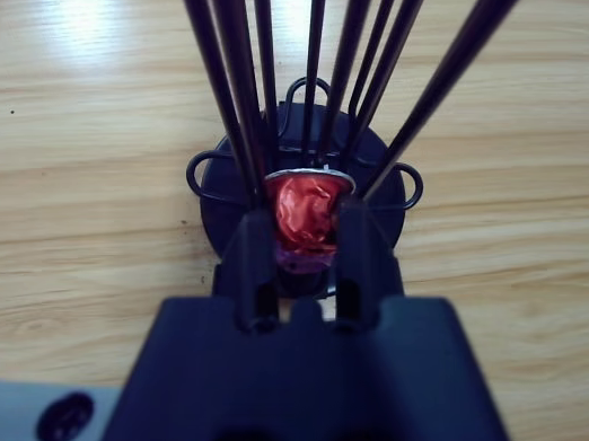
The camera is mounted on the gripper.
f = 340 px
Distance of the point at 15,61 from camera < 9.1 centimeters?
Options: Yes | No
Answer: No
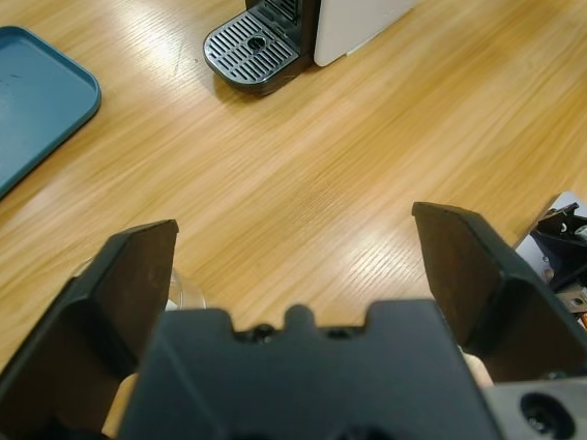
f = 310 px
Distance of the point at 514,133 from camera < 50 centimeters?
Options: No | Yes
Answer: Yes
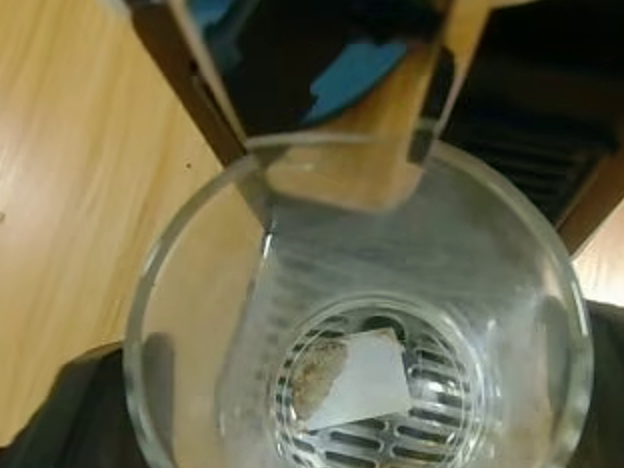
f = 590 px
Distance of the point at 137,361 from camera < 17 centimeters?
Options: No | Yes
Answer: Yes
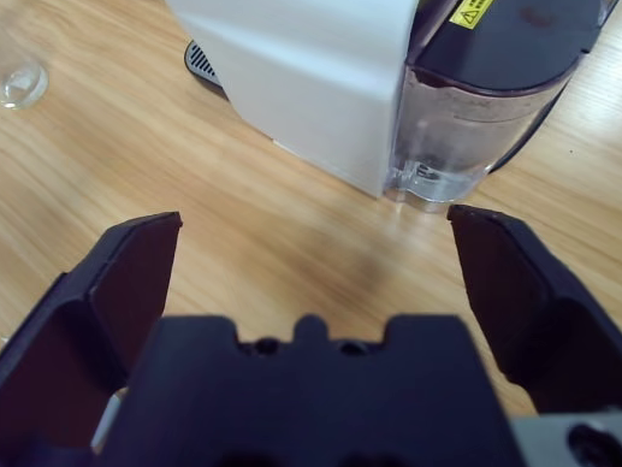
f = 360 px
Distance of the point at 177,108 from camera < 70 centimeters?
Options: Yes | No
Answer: Yes
